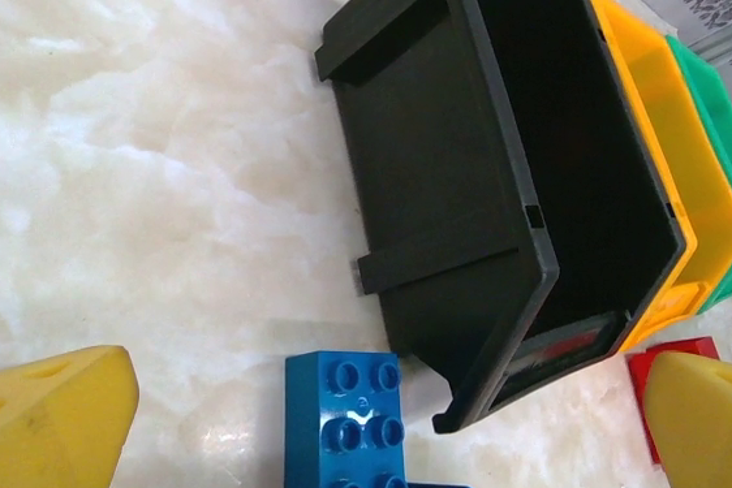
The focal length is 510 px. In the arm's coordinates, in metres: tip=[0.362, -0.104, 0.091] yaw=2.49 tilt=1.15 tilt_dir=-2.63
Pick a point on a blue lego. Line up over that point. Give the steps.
Blue lego: pixel (344, 428)
Going straight down, the gripper lands at: (207, 412)
Gap right in the picture ≈ 0.034 m
Gap up in the picture ≈ -0.003 m
Picture right, in the arm's axes = (cos(yaw), sin(yaw)) = (cos(2.49), sin(2.49)) = (-0.795, 0.606)
Picture up, in the arm's axes = (-sin(yaw), cos(yaw)) = (-0.606, -0.795)
Move = gap right × picture right + gap up × picture up = 0.034 × (-0.795, 0.606) + (-0.003) × (-0.606, -0.795) = (-0.025, 0.023) m
Target = tip + move = (0.362, -0.104) + (-0.025, 0.023) = (0.337, -0.081) m
Length of the move = √((-0.025)² + 0.023²) = 0.034 m
Lined up to begin with (within 0.02 m)? 0.034 ≥ 0.02, so no
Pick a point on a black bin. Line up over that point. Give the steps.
Black bin: pixel (522, 233)
Going straight down, the gripper lands at: (207, 412)
Gap right in the picture ≈ 0.046 m
Gap up in the picture ≈ 0.043 m
Picture right, in the arm's axes = (cos(yaw), sin(yaw)) = (cos(2.49), sin(2.49)) = (-0.795, 0.606)
Picture up, in the arm's axes = (-sin(yaw), cos(yaw)) = (-0.606, -0.795)
Move = gap right × picture right + gap up × picture up = 0.046 × (-0.795, 0.606) + 0.043 × (-0.606, -0.795) = (-0.063, -0.006) m
Target = tip + move = (0.362, -0.104) + (-0.063, -0.006) = (0.299, -0.110) m
Length of the move = √((-0.063)² + (-0.006)²) = 0.063 m
Lined up to begin with (within 0.02 m)? 0.063 ≥ 0.02, so no
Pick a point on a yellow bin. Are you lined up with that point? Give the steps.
Yellow bin: pixel (709, 211)
Going straight down, the gripper lands at: (207, 412)
Gap right in the picture ≈ 0.261 m
Gap up in the picture ≈ 0.130 m
Picture right, in the arm's axes = (cos(yaw), sin(yaw)) = (cos(2.49), sin(2.49)) = (-0.795, 0.606)
Picture up, in the arm's axes = (-sin(yaw), cos(yaw)) = (-0.606, -0.795)
Move = gap right × picture right + gap up × picture up = 0.261 × (-0.795, 0.606) + 0.130 × (-0.606, -0.795) = (-0.286, 0.055) m
Target = tip + move = (0.362, -0.104) + (-0.286, 0.055) = (0.076, -0.049) m
Length of the move = √((-0.286)² + 0.055²) = 0.291 m
Lined up (within 0.02 m)? 0.291 ≥ 0.02, so no
